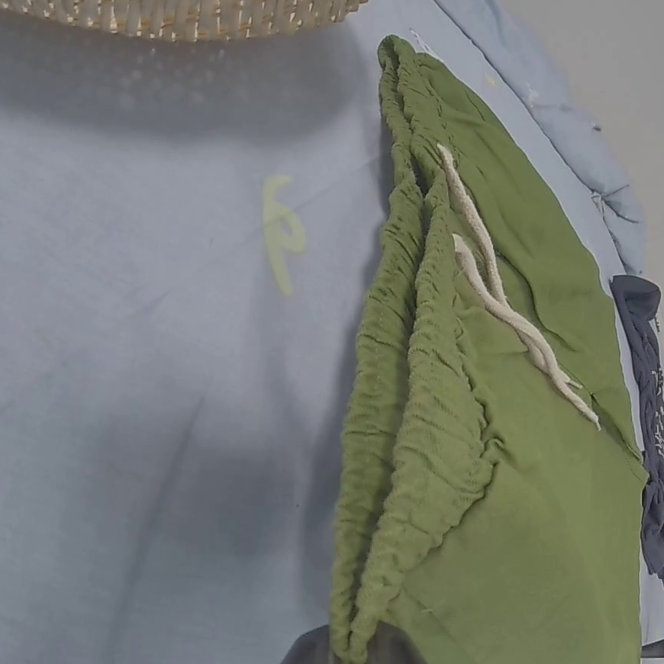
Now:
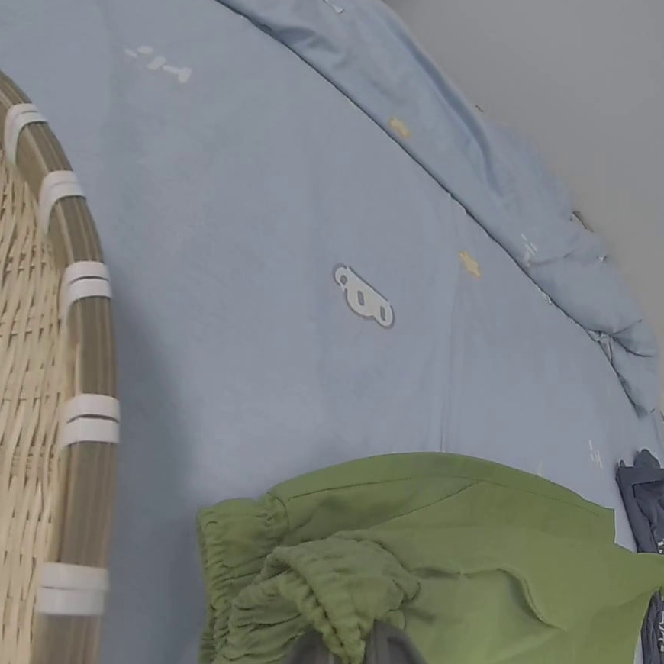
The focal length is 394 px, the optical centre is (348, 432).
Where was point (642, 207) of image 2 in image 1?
[636, 118]
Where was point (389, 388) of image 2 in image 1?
hidden
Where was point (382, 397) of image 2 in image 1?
hidden
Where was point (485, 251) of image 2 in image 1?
[498, 82]
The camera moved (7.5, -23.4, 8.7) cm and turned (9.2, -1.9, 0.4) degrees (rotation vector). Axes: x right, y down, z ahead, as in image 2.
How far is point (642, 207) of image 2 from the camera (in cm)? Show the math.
Match in image 1: (636, 118)
Lens distortion: too large to triangulate
Depth by eye ≈ 119.0 cm
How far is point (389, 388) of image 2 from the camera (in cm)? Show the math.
Match in image 1: hidden, so can't triangulate
Depth by eye ≈ 24.2 cm
